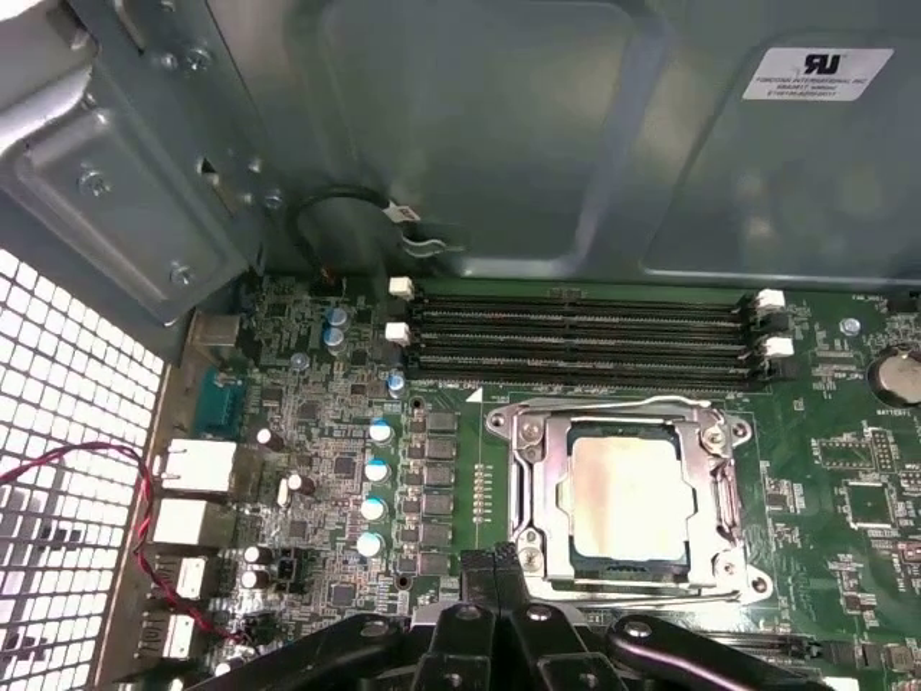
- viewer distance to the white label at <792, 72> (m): 0.14
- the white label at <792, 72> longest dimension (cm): 3
